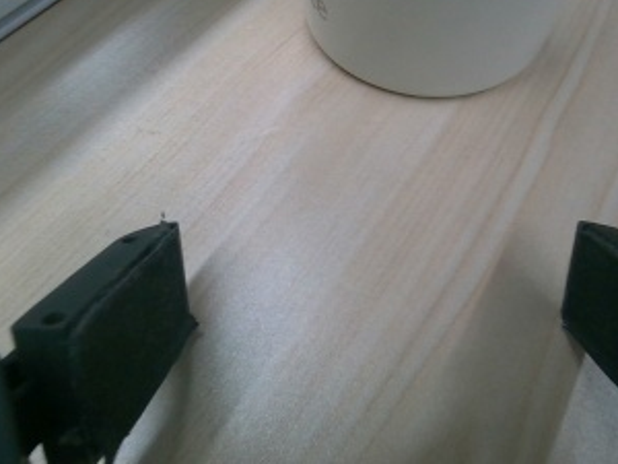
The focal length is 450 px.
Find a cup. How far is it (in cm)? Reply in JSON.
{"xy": [435, 31], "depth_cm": 11.2}
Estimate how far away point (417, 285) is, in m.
0.110
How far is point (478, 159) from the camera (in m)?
0.125
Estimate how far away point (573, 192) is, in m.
0.120
